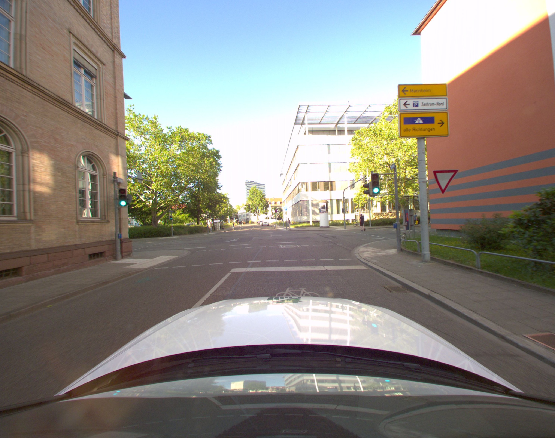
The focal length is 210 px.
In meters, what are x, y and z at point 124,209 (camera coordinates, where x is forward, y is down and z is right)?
(10.24, -0.42, -7.72)

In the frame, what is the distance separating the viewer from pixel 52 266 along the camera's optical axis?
669 cm

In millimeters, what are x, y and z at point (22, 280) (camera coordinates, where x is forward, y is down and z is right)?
(5816, 1728, -7241)

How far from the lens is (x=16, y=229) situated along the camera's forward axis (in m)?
5.84

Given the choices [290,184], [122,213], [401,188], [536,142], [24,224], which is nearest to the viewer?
[24,224]

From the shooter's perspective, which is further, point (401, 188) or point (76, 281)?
point (401, 188)

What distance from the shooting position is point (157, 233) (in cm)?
2792

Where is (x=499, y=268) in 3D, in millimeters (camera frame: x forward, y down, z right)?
(4645, 1115, 4871)

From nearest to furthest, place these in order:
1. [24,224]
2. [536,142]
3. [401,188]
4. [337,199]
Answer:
[24,224], [536,142], [401,188], [337,199]

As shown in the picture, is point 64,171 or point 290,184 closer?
point 64,171

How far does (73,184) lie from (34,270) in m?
3.15

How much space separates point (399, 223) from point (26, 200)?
12.7m

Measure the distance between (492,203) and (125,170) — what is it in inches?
666

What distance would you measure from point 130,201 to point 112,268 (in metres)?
3.23

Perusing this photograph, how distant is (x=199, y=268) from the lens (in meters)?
7.36

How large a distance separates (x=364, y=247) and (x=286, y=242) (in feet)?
16.6

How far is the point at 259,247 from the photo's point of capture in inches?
448

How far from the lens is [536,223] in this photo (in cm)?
441

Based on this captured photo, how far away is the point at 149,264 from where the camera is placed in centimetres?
872

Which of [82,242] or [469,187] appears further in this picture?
[469,187]

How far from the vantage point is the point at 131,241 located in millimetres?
10504

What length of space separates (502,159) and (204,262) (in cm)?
1267

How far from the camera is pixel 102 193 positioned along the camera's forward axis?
9.14 metres
